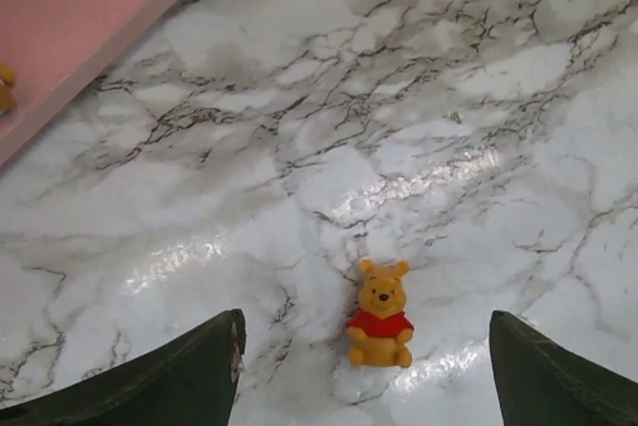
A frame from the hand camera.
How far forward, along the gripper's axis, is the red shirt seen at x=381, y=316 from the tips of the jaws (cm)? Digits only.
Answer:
4.8
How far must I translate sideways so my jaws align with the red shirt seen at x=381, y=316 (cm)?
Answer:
right: 0.4
